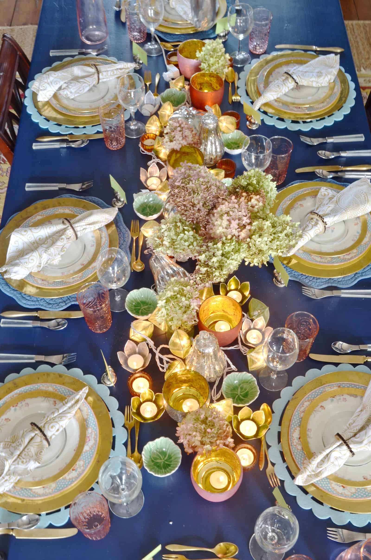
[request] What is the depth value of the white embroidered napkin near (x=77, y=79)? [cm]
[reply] About 256 cm.
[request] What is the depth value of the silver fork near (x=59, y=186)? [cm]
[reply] About 237 cm.
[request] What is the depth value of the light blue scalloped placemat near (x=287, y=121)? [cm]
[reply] About 251 cm.
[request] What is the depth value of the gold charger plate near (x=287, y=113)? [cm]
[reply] About 252 cm.
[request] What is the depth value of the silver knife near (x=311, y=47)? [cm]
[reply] About 269 cm.
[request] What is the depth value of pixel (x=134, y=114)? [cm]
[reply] About 254 cm.
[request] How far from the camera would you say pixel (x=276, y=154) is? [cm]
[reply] About 237 cm.
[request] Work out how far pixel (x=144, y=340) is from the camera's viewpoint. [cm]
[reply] About 210 cm.
